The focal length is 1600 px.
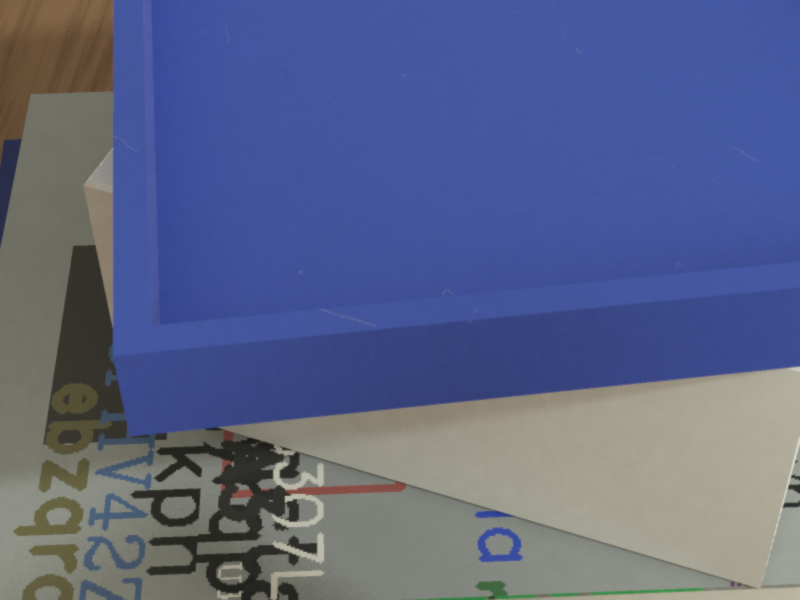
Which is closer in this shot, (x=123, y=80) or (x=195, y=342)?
(x=195, y=342)

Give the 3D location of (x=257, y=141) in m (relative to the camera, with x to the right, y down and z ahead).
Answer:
(-0.024, -0.026, 0.267)

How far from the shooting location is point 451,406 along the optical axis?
27.0 centimetres

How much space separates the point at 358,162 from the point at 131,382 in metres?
0.063

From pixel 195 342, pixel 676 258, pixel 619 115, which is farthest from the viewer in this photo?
pixel 619 115

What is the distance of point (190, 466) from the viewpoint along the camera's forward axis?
0.967 ft

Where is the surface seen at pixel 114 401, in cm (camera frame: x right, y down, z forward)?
(-5.4, 1.9, 30.6)

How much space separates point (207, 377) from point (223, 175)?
0.169 ft

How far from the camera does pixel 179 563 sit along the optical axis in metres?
0.280

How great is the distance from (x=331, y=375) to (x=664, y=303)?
0.047 m

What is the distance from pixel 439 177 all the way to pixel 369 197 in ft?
0.040

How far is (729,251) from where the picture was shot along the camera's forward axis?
0.811ft

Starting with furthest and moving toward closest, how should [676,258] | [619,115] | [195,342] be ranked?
[619,115]
[676,258]
[195,342]

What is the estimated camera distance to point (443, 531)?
0.930 feet

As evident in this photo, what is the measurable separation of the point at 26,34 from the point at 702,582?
288 millimetres

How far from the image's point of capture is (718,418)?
0.248 m

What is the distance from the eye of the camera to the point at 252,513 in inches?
11.30

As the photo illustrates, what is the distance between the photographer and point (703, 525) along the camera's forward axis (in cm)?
26.7

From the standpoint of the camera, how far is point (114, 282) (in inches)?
8.84

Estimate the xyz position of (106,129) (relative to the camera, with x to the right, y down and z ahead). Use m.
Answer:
(-0.066, -0.039, 0.363)

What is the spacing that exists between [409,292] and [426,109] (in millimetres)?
44

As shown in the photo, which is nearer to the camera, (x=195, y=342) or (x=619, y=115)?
(x=195, y=342)
